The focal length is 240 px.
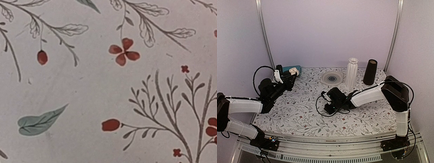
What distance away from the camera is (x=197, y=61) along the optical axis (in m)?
0.111

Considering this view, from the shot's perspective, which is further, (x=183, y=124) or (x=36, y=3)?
(x=36, y=3)

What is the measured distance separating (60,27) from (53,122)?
5.0 cm

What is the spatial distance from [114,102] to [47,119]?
0.033m

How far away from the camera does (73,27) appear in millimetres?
124

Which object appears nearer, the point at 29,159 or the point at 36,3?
the point at 29,159

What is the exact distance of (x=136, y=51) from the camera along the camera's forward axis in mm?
116

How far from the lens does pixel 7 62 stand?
122 mm

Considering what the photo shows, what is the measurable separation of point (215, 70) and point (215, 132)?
0.098ft

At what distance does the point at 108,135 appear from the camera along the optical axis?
10.5cm

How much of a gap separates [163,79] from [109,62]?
0.088ft

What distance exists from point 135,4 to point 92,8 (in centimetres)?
2.4

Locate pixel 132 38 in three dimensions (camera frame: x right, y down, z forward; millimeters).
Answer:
(12, -21, 118)

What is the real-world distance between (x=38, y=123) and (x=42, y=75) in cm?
2.4

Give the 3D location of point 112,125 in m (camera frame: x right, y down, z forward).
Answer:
(0.002, 0.020, 0.106)

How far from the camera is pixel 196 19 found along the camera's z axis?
0.386 feet

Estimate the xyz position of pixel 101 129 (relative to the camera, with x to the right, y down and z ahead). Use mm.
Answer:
(-3, 22, 106)

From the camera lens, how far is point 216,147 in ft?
0.322

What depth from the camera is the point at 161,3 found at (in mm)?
122

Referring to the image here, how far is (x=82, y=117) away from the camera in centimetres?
10.9

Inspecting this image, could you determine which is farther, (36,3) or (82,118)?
(36,3)
